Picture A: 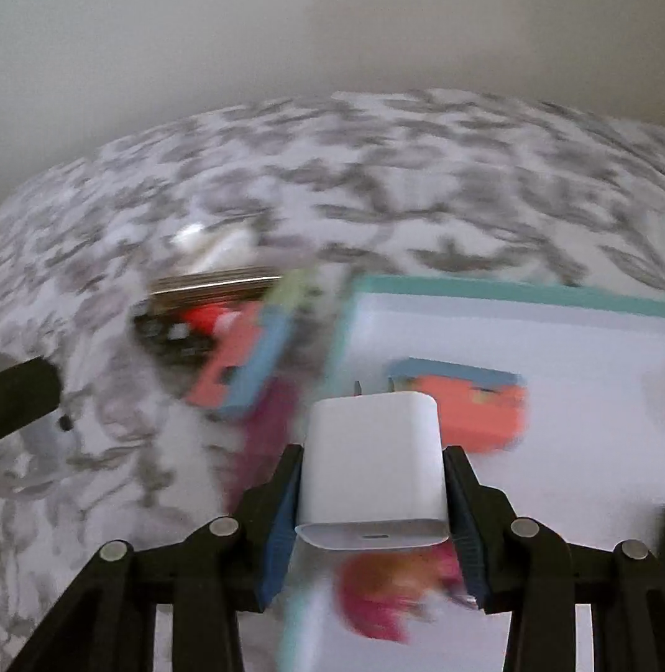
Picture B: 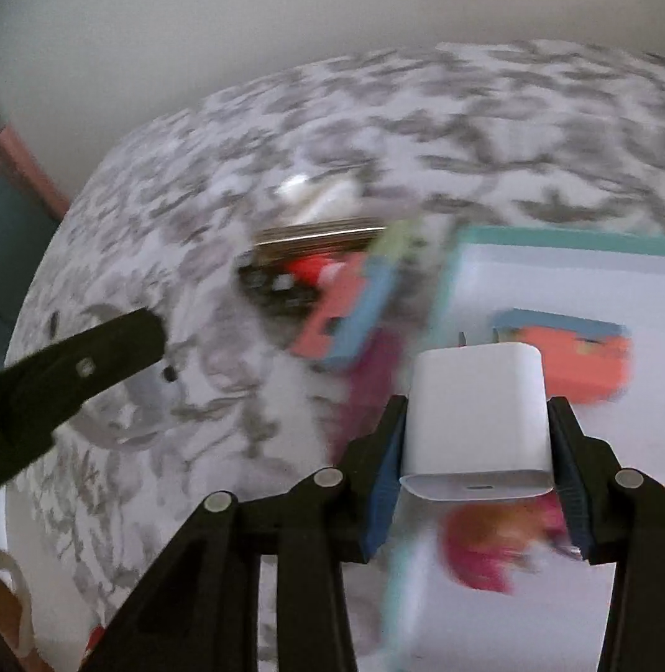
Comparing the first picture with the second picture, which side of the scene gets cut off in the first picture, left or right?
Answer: Left.
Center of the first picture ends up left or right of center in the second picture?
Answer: Right.
